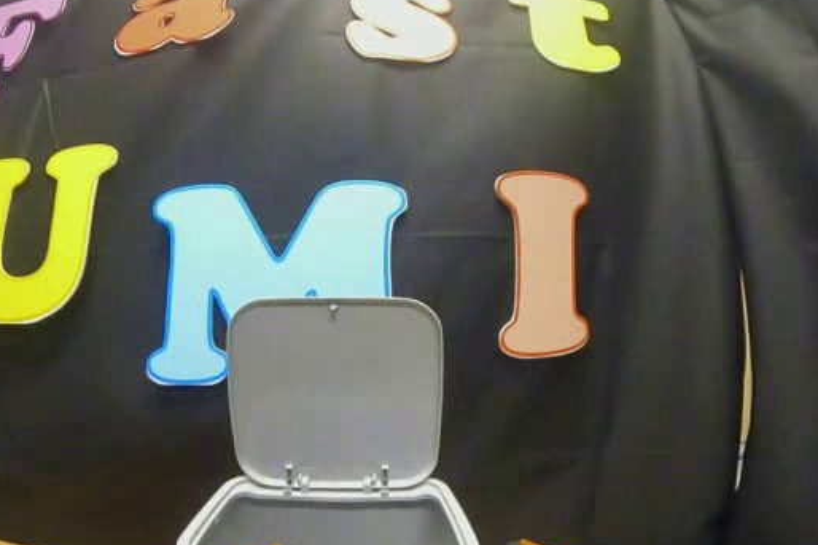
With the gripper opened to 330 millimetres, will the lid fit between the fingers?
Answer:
Yes.
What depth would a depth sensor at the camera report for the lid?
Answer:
429 millimetres.
